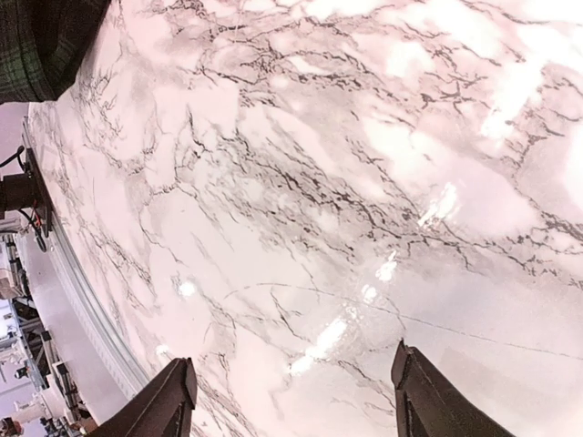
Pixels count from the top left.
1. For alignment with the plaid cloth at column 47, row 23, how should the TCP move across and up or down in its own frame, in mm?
Move 229 mm to the left and 167 mm up.
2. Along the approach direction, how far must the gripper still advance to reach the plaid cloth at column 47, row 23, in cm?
20.5 cm from the fingertips.
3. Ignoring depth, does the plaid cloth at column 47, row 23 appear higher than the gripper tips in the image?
Yes.
